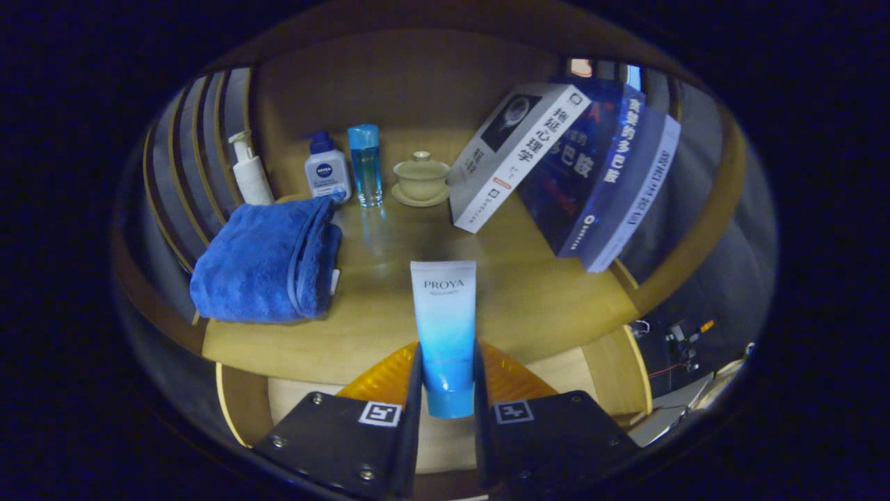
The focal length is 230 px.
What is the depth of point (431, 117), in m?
0.296
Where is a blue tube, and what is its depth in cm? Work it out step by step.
Pixel: (443, 327)
Edges: (418, 340), (475, 340)
Size in pixels = 475 - 418 = 57 px
Real size ≈ 3.3 cm
Distance = focal length · real size / size in pixels = 230 · 3.3 / 57 = 13.3 cm
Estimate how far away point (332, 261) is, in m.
0.220
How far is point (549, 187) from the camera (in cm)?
27.3
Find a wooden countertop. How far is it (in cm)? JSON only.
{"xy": [542, 299], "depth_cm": 22.3}
